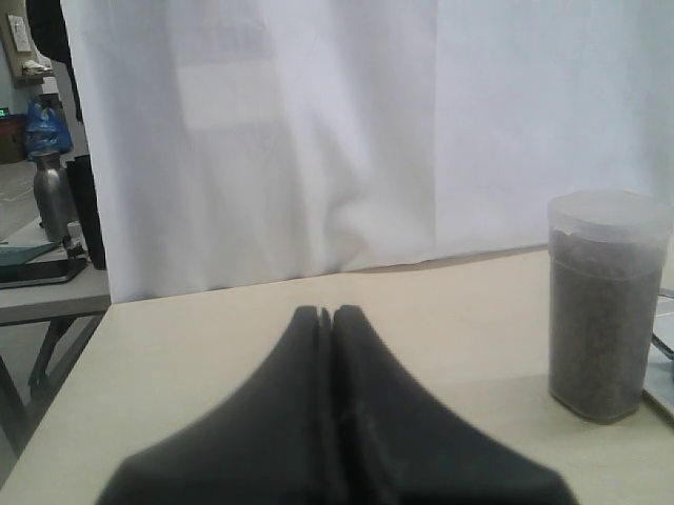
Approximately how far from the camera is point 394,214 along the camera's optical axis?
710 mm

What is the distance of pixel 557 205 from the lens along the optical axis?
0.420 metres

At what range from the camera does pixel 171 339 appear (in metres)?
0.627

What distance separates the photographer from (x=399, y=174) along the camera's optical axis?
0.689 m

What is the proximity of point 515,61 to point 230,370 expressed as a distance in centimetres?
51.0

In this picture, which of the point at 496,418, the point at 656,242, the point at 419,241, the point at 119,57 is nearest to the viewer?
the point at 656,242

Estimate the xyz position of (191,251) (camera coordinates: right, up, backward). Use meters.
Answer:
(-0.197, -0.032, -0.710)

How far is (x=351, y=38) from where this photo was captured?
629 mm

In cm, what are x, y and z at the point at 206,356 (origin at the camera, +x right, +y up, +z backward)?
(-14.4, -14.3, -58.5)

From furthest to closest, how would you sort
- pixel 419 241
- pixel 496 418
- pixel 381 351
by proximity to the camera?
1. pixel 419 241
2. pixel 496 418
3. pixel 381 351

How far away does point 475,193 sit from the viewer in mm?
711

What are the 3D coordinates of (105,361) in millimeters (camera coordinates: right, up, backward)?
(-262, -152, -598)

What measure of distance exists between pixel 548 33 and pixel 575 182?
20.9cm

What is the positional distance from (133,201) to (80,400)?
255 millimetres

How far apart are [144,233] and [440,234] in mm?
402

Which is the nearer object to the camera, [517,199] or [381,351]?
[381,351]

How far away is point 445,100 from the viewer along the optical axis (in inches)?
26.07

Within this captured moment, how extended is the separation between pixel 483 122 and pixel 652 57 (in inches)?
9.59

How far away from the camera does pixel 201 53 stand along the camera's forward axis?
0.620 metres

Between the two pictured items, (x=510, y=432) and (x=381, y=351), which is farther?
(x=510, y=432)

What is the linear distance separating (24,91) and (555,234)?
3.788 metres

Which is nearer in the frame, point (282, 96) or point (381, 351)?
point (381, 351)

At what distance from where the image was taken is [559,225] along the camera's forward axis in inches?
15.83
